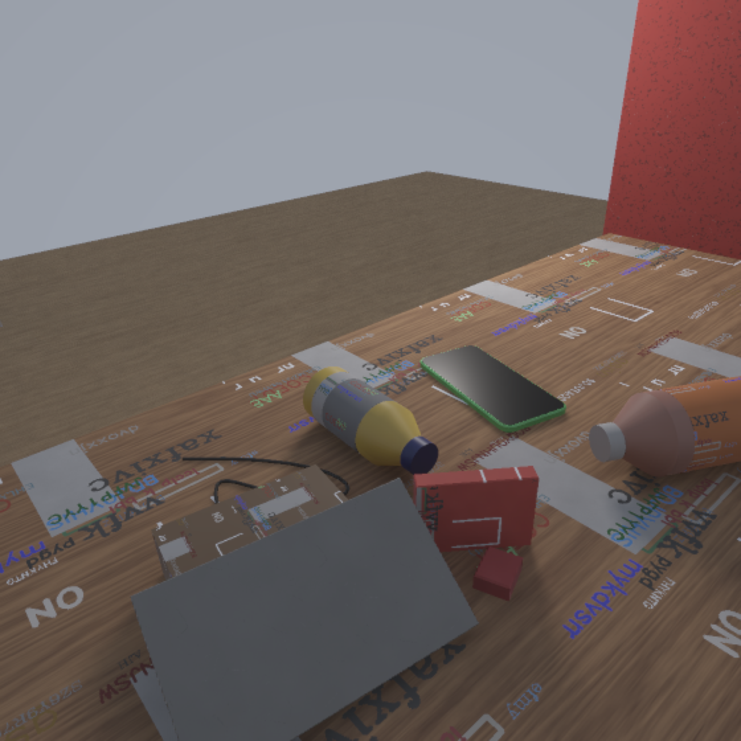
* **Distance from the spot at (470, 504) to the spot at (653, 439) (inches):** 6.4 inches
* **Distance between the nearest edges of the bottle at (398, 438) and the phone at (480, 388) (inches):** 3.4 inches
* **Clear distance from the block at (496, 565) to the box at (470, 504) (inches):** 0.4 inches
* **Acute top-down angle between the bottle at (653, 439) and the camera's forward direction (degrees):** 77 deg
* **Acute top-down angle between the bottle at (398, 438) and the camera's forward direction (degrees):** 37 deg
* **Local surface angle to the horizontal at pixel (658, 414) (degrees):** 43 deg
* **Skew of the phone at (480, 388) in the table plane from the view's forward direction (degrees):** 26 deg
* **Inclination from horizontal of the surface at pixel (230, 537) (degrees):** 0 deg
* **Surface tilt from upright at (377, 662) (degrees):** 55 deg
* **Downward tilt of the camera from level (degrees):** 28 deg
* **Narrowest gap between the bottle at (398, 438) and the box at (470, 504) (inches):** 2.0 inches
